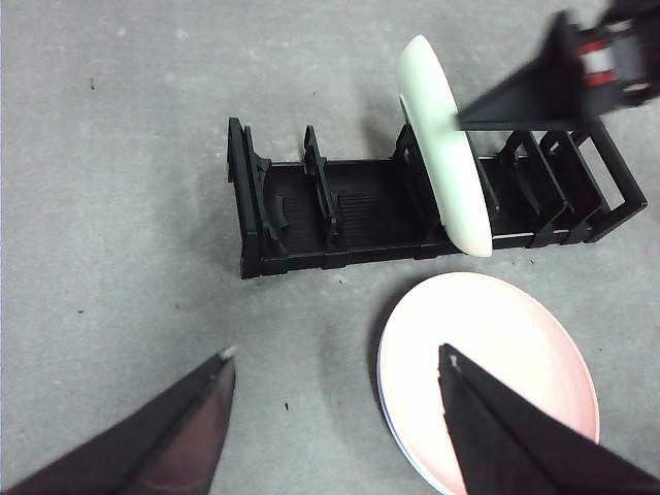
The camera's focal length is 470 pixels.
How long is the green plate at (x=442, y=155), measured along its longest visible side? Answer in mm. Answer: 175 mm
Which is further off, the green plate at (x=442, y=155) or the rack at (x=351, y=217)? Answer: the rack
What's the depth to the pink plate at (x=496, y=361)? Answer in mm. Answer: 435 mm
